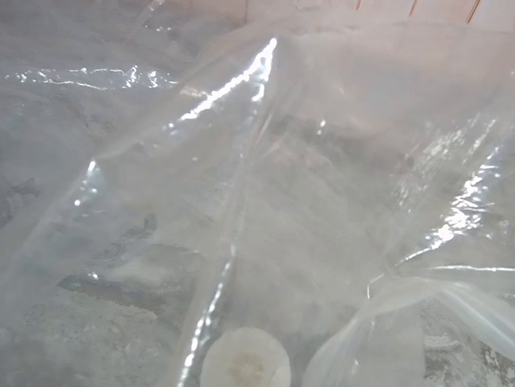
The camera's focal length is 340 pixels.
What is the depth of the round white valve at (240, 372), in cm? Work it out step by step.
Physical span ~ 5.5 cm
Opposite edges: (202, 367), (291, 380)
Span in the image = sqrt((291 - 202)**2 + (380 - 367)**2) = 90 px
Distance = focal length * physical span / span in the image = 340 * 5.5 / 90 = 20.8 cm
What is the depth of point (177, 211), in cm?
26.2
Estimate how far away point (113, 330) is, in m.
0.209
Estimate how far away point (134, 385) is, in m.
0.196
